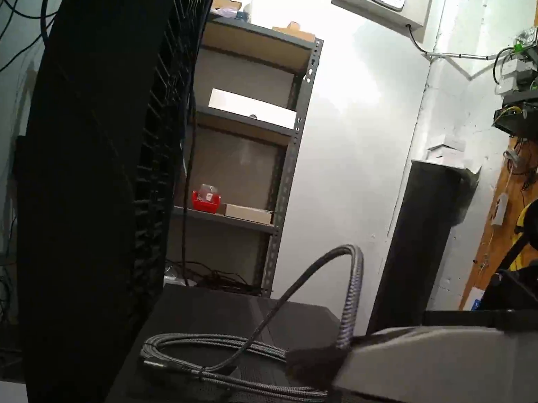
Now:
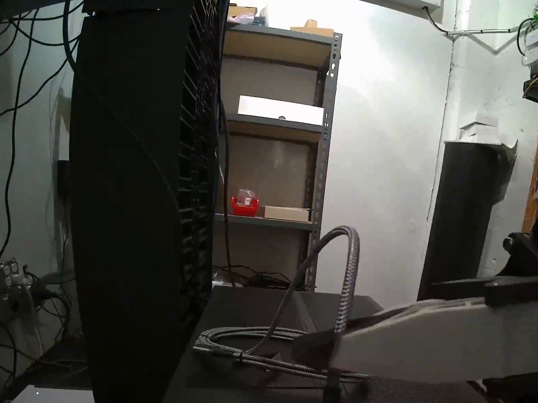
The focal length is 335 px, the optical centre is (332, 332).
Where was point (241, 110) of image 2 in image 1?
[212, 103]
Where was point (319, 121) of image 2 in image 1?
[290, 124]
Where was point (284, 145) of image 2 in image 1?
[253, 144]
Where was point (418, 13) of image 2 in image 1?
[401, 30]
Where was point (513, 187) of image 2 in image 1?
[472, 212]
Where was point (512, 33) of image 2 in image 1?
[490, 60]
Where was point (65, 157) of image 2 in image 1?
[23, 133]
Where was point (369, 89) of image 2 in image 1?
[343, 99]
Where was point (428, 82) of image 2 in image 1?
[401, 100]
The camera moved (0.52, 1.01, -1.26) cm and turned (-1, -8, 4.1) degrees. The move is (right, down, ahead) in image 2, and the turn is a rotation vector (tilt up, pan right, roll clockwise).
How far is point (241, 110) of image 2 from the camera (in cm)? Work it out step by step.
Match in image 1: (212, 103)
Lens distortion: too large to triangulate
Depth ≈ 122.3 cm
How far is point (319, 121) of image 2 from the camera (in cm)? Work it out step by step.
Match in image 1: (290, 124)
Lens distortion: too large to triangulate
Depth ≈ 127.7 cm
